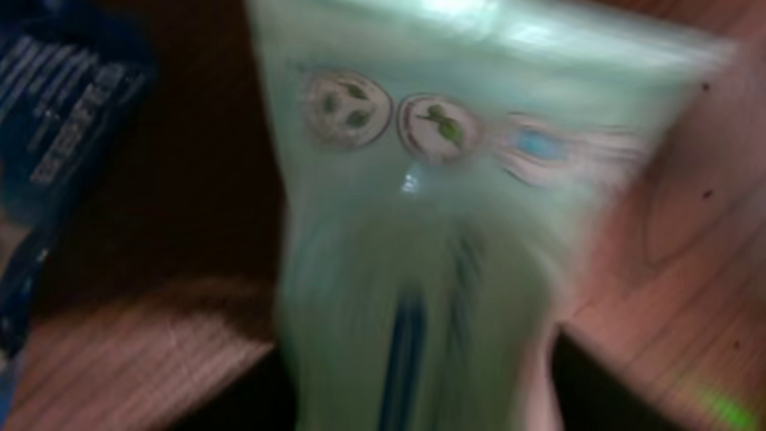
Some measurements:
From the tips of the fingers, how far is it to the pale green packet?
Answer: 80 millimeters
